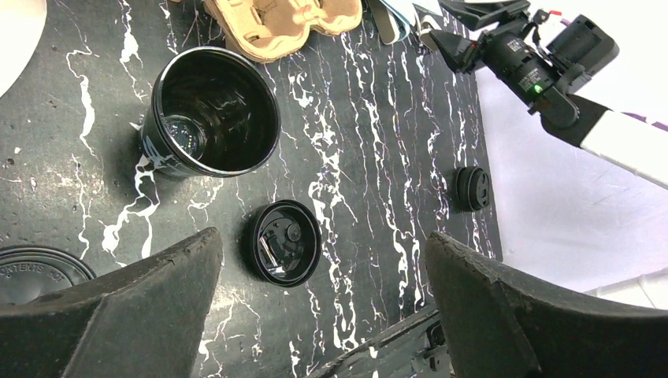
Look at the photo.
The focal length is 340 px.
Q1. Hey, can you tell me if the glossy black cup at pixel (212, 124) is wider than 21cm? (Y/N)
A1. N

Q2. Relative to the glossy black cup at pixel (212, 124), where is the small lid at pixel (286, 231) along the camera's left/right, up/down and forward/back axes?
A2. right by 5.7cm, then down by 10.4cm, then forward by 7.2cm

